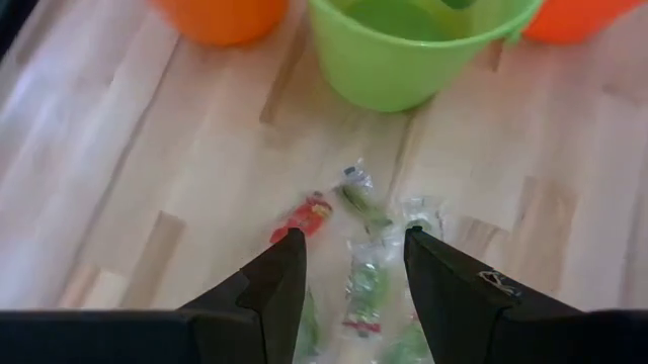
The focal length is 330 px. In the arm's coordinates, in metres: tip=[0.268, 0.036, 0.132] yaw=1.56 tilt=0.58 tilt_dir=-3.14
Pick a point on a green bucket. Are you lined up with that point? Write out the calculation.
Green bucket: at (397, 44)
Spot straight below the gripper: (343, 253)
Offset right in the image: about 0.024 m
Offset up in the image: about 0.096 m
Image right, in the arm's axes = (cos(yaw), sin(yaw)) = (cos(1.56), sin(1.56)) = (0.011, 1.000)
Image up, in the arm's axes = (-sin(yaw), cos(yaw)) = (-1.000, 0.011)
Move = offset right * image right + offset up * image up = 0.024 * (0.011, 1.000) + 0.096 * (-1.000, 0.011) = (-0.096, 0.025) m
Target = tip + move = (0.268, 0.036) + (-0.096, 0.025) = (0.172, 0.061) m
Length of the move = sqrt((-0.096)^2 + 0.025^2) = 0.099 m
Lined up (within 0.02 m)? 0.099 >= 0.02, so no
